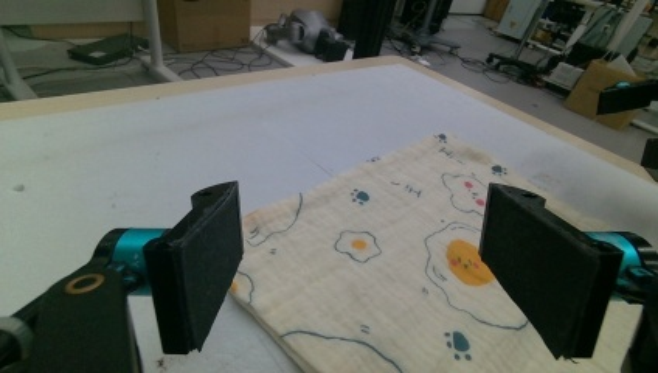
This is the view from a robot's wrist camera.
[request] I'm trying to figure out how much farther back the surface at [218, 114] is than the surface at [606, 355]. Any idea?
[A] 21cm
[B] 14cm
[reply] B
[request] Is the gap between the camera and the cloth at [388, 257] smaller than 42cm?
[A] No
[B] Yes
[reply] B
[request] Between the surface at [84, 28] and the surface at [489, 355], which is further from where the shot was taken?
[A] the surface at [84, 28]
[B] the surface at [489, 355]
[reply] A
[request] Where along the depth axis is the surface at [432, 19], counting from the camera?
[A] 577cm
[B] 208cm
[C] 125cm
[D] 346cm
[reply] D
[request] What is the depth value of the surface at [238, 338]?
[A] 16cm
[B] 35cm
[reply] A
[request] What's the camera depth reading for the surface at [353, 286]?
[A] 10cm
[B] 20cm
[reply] B
